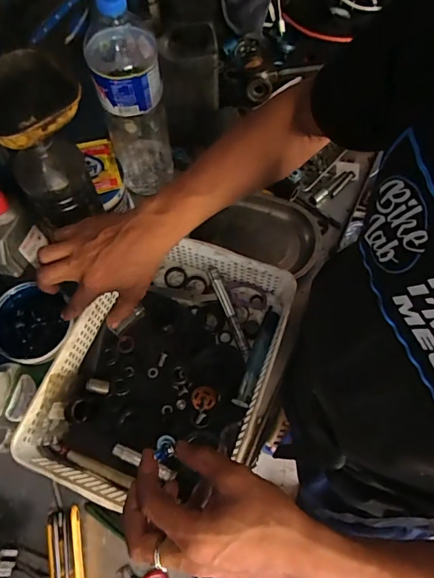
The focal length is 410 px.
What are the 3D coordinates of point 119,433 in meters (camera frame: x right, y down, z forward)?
(-0.125, 0.184, 0.530)

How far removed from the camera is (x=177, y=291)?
24.13 inches

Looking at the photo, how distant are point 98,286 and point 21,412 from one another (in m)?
0.20

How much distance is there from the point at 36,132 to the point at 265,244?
38.1cm

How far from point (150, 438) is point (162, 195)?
303 millimetres

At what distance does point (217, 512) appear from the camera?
0.993ft

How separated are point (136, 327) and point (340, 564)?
1.241 ft

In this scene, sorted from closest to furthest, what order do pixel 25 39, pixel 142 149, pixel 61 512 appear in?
1. pixel 25 39
2. pixel 61 512
3. pixel 142 149

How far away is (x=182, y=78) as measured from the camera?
620 mm

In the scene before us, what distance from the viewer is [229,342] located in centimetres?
58.8

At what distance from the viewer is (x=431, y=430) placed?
309mm

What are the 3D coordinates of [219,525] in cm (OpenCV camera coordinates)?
(0.1, 16.6, 29.5)

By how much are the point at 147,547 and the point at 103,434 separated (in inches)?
9.42

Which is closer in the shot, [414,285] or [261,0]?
[414,285]

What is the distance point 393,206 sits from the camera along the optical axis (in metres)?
0.27

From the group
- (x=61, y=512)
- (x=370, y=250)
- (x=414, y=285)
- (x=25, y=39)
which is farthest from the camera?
(x=61, y=512)

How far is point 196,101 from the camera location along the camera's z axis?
26.17 inches

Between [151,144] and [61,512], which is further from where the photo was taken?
[151,144]

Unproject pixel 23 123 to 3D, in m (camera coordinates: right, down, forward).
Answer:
(-0.190, -0.162, 0.401)

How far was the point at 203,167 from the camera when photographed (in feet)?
1.50

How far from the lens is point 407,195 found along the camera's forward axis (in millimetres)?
254

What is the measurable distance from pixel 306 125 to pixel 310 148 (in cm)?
3.5
